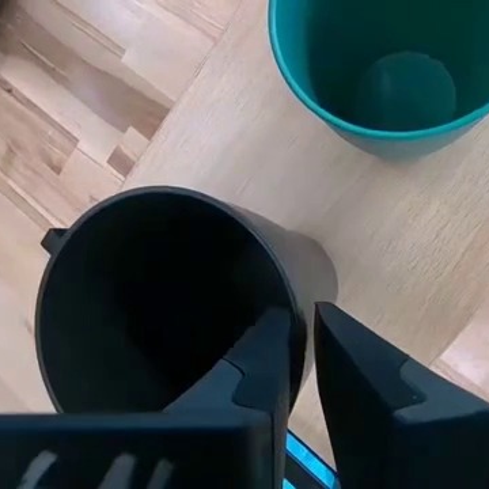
Is the black cup seen at <162, 306> to the gripper's left or to its right? Answer: That's left.
If the gripper moves 3 cm in the direction it points, is it still short of the black cup seen at <162, 306>, or not? Reply YES or NO. Answer: YES
